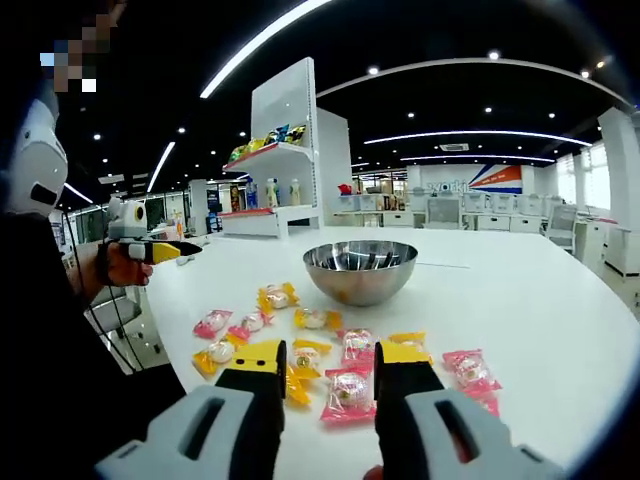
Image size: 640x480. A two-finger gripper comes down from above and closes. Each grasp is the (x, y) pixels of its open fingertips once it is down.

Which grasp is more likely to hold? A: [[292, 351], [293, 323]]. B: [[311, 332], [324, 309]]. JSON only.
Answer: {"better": "B", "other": "finger_hits_object"}

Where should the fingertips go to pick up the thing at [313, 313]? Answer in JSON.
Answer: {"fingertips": [[291, 325], [339, 318]]}

